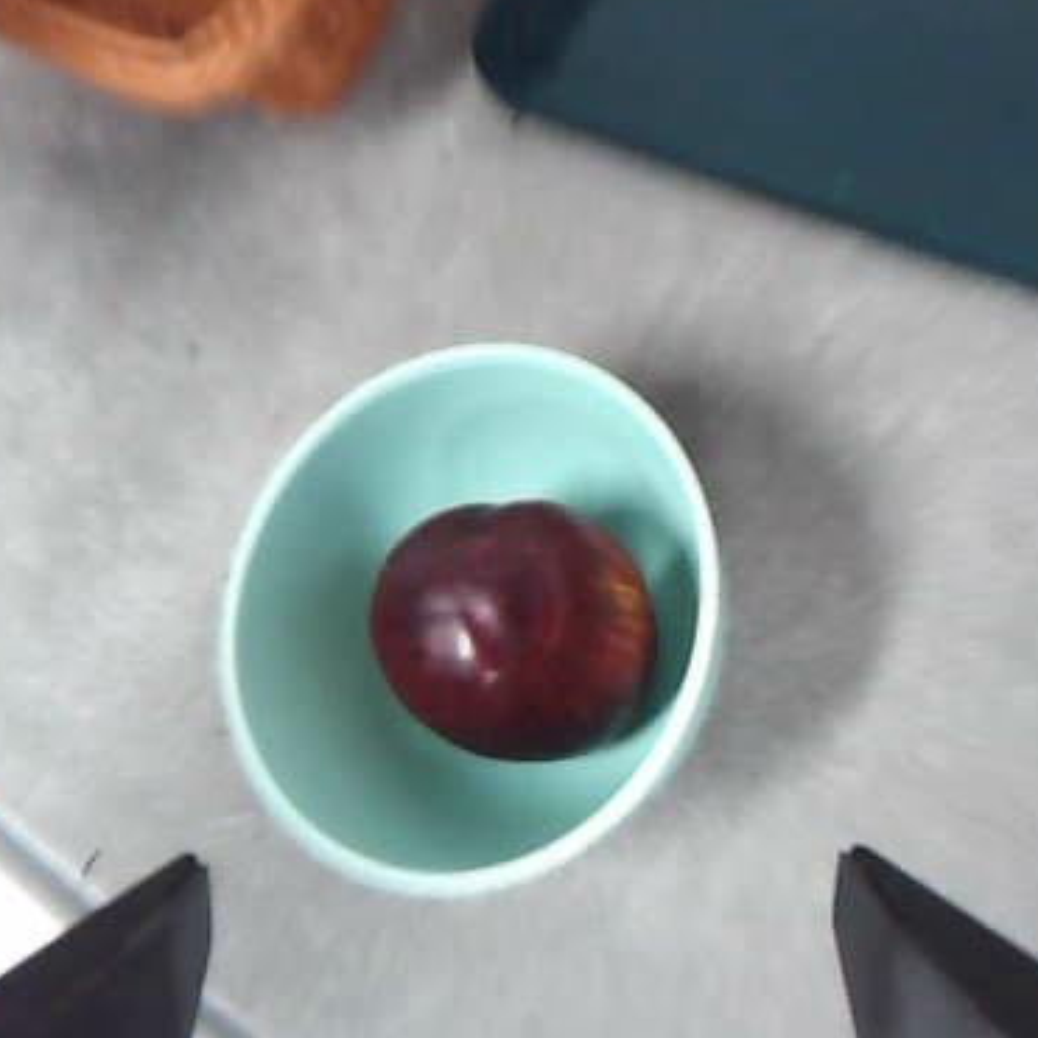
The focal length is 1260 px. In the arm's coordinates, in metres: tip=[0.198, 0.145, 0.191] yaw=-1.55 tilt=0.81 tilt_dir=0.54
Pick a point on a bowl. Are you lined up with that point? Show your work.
Bowl: pixel (306, 672)
Going straight down, the gripper lands at: (890, 951)
Gap right in the image ≈ -0.136 m
Gap up in the image ≈ 0.068 m
Image right, in the arm's axes = (cos(yaw), sin(yaw)) = (cos(-1.55), sin(-1.55)) = (0.021, -1.000)
Image up, in the arm's axes = (-sin(yaw), cos(yaw)) = (1.000, 0.021)
Move = gap right · image right + gap up · image up = -0.136 · (0.021, -1.000) + 0.068 · (1.000, 0.021) = (0.065, 0.137) m
Target = tip + move = (0.198, 0.145) + (0.065, 0.137) = (0.263, 0.282) m
Length of the move = √(0.065² + 0.137²) = 0.152 m
Lined up (within 0.02 m)? 0.152 ≥ 0.02, so no
